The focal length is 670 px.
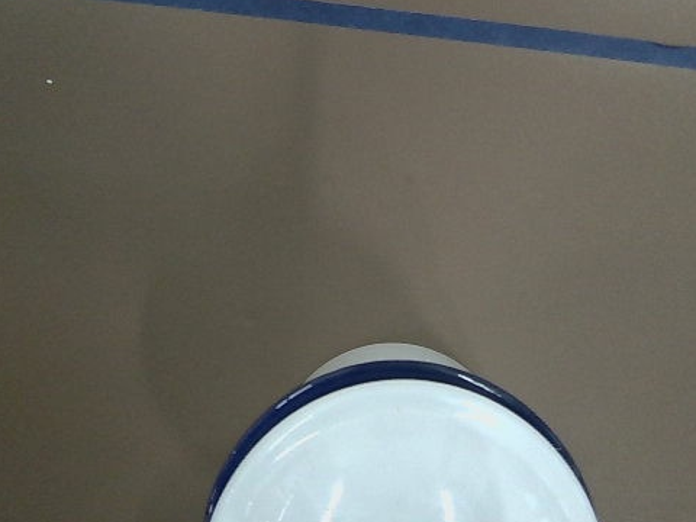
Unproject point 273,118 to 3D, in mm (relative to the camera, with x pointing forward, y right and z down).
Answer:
(287, -32, -61)

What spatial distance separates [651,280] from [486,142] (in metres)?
0.09

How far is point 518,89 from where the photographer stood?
281mm

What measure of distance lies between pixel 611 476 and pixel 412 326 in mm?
103

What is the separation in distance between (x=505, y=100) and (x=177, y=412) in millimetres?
192

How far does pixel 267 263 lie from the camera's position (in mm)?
287

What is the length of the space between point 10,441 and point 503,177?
0.24 metres

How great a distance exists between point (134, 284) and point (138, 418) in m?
0.06

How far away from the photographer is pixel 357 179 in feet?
0.94

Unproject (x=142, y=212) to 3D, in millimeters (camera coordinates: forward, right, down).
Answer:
(290, -88, -21)

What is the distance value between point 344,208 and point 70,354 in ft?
0.44

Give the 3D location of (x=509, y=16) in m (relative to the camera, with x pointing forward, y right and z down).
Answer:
(0.281, 0.068, -0.103)

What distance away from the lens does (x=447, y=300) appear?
28.3cm

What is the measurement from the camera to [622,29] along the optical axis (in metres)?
0.28

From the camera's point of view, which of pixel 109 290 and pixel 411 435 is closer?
pixel 411 435

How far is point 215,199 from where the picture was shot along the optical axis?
28.9 cm

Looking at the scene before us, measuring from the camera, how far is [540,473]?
16.6 cm

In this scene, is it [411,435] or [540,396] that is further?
[540,396]

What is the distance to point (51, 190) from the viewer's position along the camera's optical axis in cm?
29.3

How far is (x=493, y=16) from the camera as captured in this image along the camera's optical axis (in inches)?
11.06
